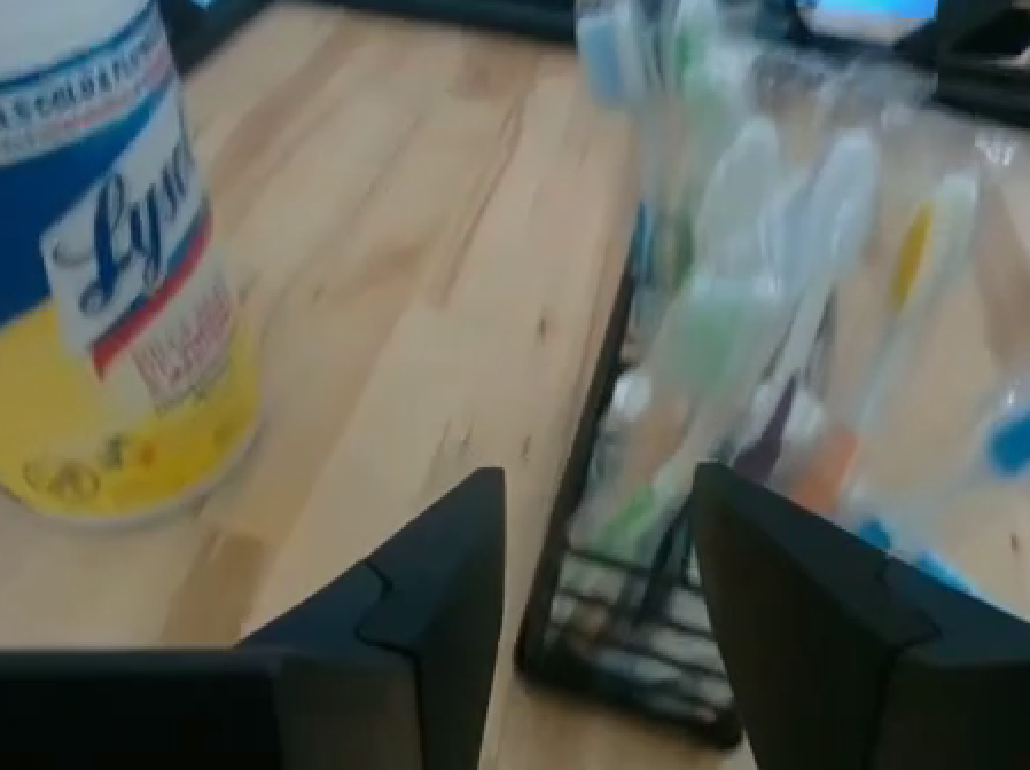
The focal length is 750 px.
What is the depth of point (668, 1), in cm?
20.0
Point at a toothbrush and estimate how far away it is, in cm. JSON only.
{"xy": [934, 253], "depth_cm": 15.2}
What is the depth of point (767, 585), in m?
0.080
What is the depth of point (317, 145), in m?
0.482
